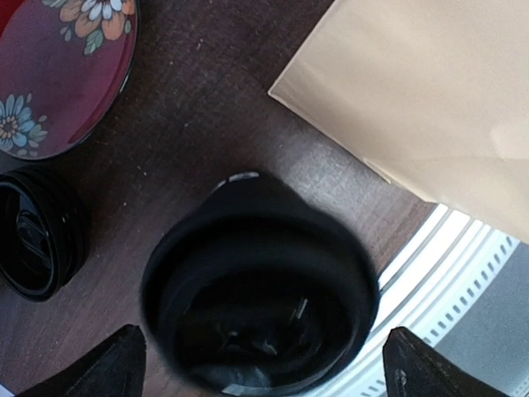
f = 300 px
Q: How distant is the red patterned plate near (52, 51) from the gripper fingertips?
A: 226 mm
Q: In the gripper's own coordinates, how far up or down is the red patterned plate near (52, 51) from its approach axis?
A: up: 113 mm
